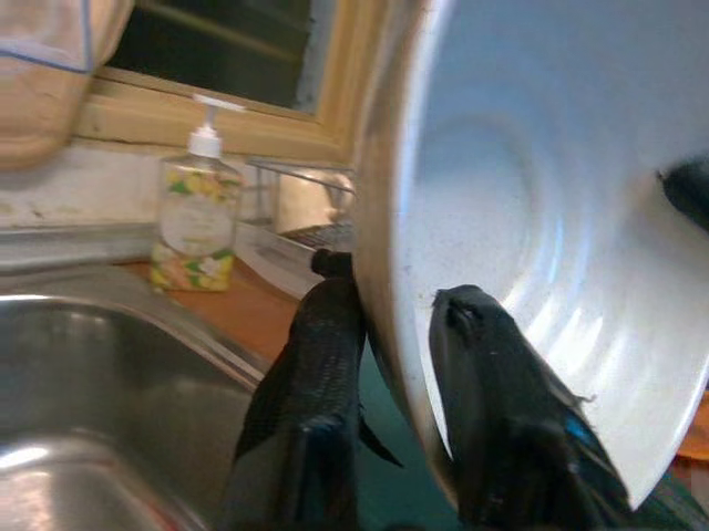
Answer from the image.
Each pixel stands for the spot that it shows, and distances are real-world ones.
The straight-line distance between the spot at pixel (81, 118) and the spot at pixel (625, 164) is 458 millimetres.
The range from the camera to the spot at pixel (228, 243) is 437 millimetres.
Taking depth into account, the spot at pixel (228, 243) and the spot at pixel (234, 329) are 91 millimetres apart.
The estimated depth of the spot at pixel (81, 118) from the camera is 423 millimetres.
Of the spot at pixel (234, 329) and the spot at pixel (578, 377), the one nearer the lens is the spot at pixel (578, 377).
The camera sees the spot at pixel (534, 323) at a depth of 165 millimetres.
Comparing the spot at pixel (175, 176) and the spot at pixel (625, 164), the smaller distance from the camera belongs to the spot at pixel (625, 164).
